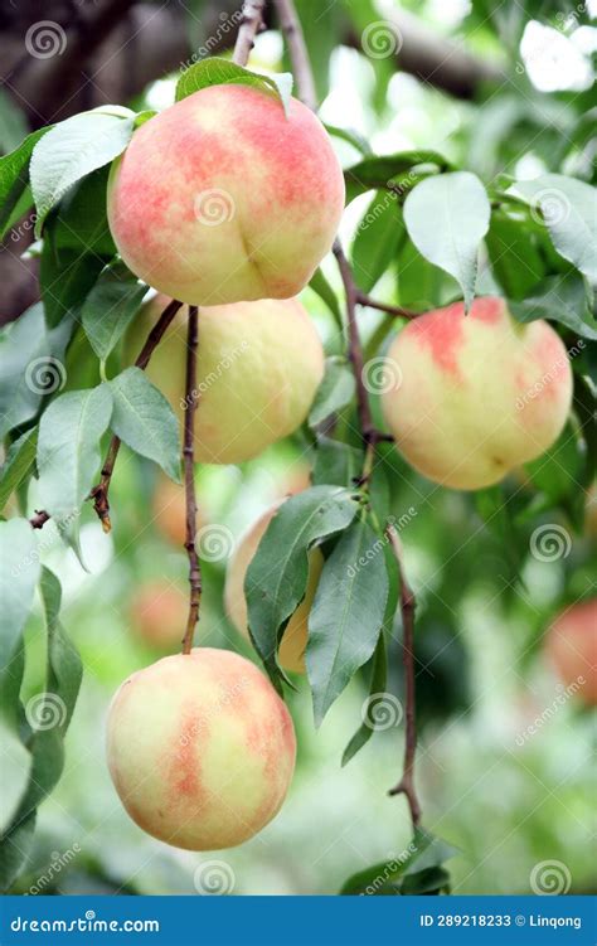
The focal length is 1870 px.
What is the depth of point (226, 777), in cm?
64.3
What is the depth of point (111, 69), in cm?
95.4
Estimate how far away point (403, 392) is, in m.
0.752
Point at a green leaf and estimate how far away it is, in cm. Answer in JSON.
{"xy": [346, 615], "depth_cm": 65.4}
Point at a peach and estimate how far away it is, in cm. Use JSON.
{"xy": [227, 198], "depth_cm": 63.2}
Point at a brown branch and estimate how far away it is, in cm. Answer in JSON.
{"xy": [190, 478], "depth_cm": 66.3}
